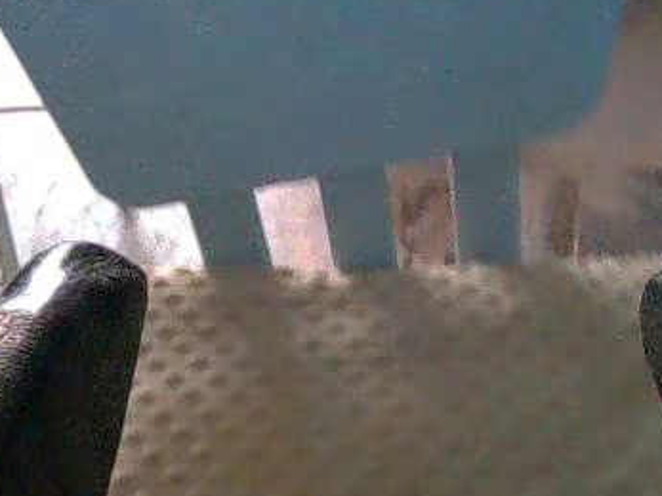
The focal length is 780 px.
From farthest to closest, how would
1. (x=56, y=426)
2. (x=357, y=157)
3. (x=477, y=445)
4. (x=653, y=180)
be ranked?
(x=653, y=180) → (x=357, y=157) → (x=477, y=445) → (x=56, y=426)

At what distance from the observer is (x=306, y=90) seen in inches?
17.86

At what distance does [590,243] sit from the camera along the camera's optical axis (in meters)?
0.97

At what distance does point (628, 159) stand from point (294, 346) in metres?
0.75

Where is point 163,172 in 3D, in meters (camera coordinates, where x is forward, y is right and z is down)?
(0.478, -0.103, -0.047)

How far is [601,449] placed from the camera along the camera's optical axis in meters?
0.40

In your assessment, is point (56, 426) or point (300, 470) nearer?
point (56, 426)

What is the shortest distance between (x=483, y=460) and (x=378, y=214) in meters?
0.18

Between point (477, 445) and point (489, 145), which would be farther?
point (489, 145)

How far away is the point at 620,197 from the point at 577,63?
0.60 meters

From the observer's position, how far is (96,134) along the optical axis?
45.8 centimetres

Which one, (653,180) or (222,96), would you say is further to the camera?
(653,180)

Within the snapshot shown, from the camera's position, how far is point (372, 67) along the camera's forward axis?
0.45 meters

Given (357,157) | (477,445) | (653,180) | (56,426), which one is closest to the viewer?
(56,426)

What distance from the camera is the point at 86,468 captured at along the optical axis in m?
0.08

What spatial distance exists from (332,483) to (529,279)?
0.591 ft

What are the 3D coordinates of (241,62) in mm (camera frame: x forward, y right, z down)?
(440, -50, -106)

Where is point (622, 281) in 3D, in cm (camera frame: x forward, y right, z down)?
(47.8, 18.2, 2.1)

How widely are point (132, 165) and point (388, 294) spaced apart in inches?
6.97

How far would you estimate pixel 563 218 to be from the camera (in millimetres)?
1000

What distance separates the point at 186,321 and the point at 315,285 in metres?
0.09

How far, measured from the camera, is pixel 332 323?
47.6 centimetres

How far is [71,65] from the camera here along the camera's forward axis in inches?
17.00
